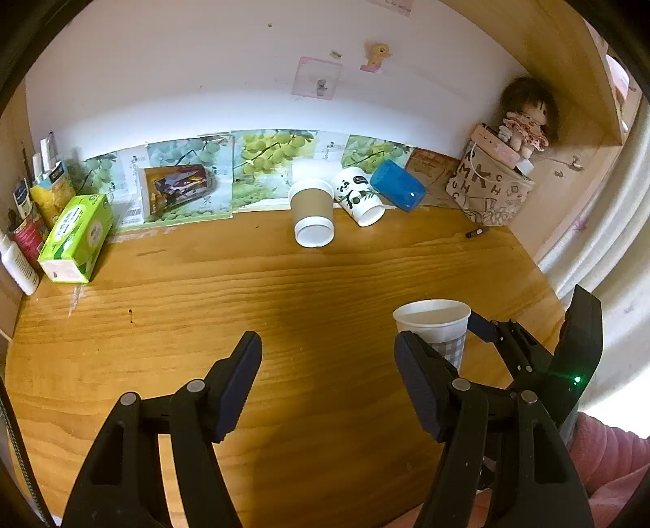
**Question:** Distance from camera: which is greater, the point at (336, 169) or the point at (351, 437)?
**Answer:** The point at (336, 169)

**Question:** Which is nearest the camera out of the point at (510, 124) and the point at (397, 440)?
**Answer:** The point at (397, 440)

**Question:** Which is the more distant of the point at (515, 152) and the point at (206, 240)?
**Answer:** The point at (515, 152)

